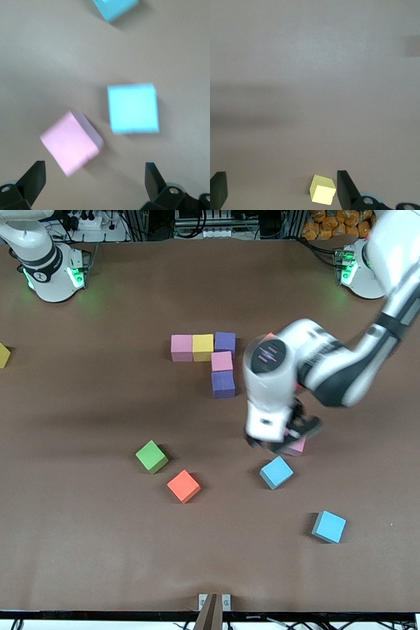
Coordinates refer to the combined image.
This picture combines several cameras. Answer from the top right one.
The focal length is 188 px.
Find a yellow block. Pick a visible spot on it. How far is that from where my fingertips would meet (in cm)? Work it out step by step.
Where the fingertips would meet: pixel (282, 173), depth ~ 16.4 cm
Yellow block: pixel (322, 189), depth ~ 57.0 cm
Forward = object depth - fingertip depth = 57.0 - 16.4 = 40.6 cm
Right of the fingertips ~ 9.5 cm
Down from the fingertips ~ 19.6 cm
Distance = sqrt(forward**2 + right**2 + down**2) = sqrt(40.6**2 + 9.5**2 + 19.6**2) = 46.1 cm
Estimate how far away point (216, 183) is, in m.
0.13
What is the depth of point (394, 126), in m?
0.60
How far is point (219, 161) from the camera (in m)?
0.60
